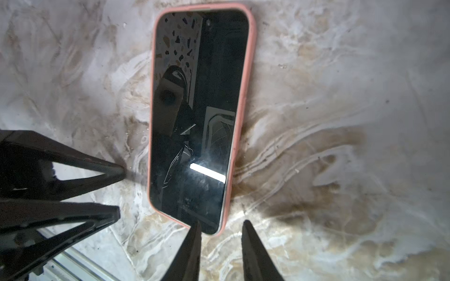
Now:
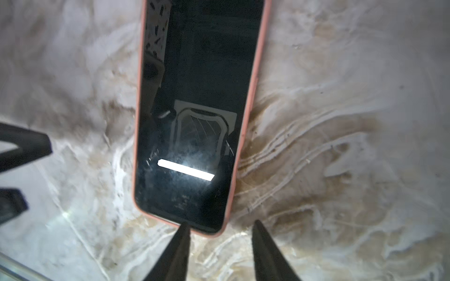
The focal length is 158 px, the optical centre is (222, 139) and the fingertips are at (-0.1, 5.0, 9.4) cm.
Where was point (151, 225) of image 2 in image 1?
[164, 221]
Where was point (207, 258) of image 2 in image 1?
[210, 253]
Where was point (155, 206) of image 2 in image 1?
[165, 206]
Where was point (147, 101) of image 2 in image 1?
[157, 117]
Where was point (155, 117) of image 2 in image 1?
[166, 130]
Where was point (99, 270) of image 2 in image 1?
[125, 255]
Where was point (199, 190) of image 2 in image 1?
[198, 194]
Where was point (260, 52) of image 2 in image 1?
[247, 73]
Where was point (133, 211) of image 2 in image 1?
[149, 208]
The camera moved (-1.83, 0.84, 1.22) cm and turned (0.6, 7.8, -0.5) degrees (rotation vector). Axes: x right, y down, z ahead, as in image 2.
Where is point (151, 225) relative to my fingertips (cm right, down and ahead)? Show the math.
In image 1: (164, 221)
Lens distortion: small
Without the rotation = (164, 221) rotated by (-0.6, -7.8, 0.5) degrees = (137, 228)
Parallax in x = 137 - 151 = -14 px
Pixels from centre = 137 - 222 = -85 px
Depth = (focal length * move right - pixels from centre * move ahead) / parallax = (158 * (-1.83) - (-85) * 1.22) / (-14) = (-289.14 - (-103.7)) / (-14) = -185.44 / (-14) = 13.2 cm
Right of the camera: about -5.9 cm
Down from the camera: about 6.7 cm
Offset = (right, down, depth) - fingertips = (-5.9, 6.7, 13.2) - (-0.1, 5.0, 9.4) = (-5.8, 1.7, 3.8) cm
Between the fingers? no
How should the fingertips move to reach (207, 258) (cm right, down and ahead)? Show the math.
In image 1: (210, 253)
Lens distortion: small
Without the rotation = (210, 253) rotated by (-0.6, -7.8, 0.5) degrees = (187, 258)
Parallax in x = 187 - 207 = -20 px
Pixels from centre = 187 - 222 = -35 px
Depth = (focal length * move right - pixels from centre * move ahead) / parallax = (158 * (-1.83) - (-35) * 1.22) / (-20) = (-289.14 - (-42.7)) / (-20) = -246.44 / (-20) = 12.3 cm
Right of the camera: about -1.1 cm
Down from the camera: about 8.7 cm
Offset = (right, down, depth) - fingertips = (-1.1, 8.7, 12.3) - (-0.1, 5.0, 9.4) = (-1.0, 3.7, 2.9) cm
Between the fingers? no
